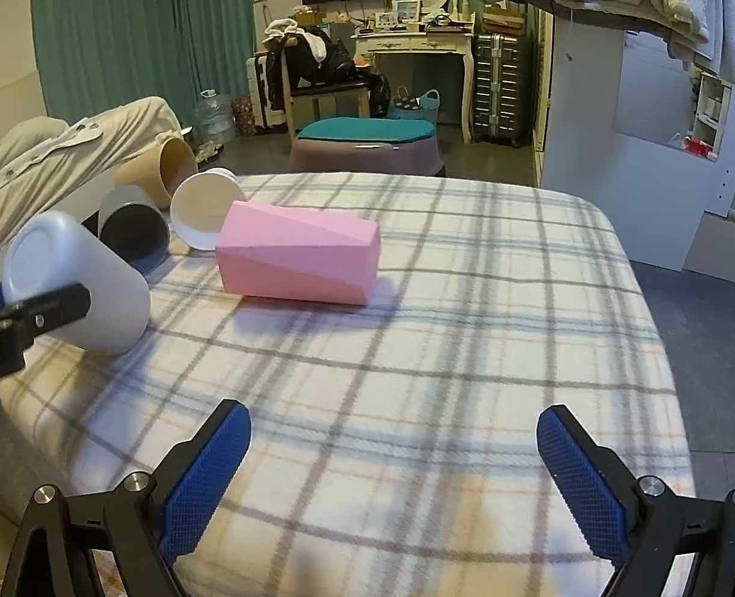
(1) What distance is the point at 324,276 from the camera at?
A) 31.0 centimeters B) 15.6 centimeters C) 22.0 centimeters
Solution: C) 22.0 centimeters
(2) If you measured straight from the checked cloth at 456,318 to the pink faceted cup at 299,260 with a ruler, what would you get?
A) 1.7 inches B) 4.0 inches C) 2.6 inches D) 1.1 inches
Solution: B) 4.0 inches
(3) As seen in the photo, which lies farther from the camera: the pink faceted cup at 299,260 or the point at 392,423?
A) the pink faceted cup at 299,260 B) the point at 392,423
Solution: A) the pink faceted cup at 299,260
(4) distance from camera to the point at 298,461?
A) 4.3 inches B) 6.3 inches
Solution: B) 6.3 inches
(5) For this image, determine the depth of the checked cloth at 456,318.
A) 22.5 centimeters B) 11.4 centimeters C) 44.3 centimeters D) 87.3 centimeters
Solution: A) 22.5 centimeters
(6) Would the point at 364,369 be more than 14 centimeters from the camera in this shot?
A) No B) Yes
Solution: B) Yes
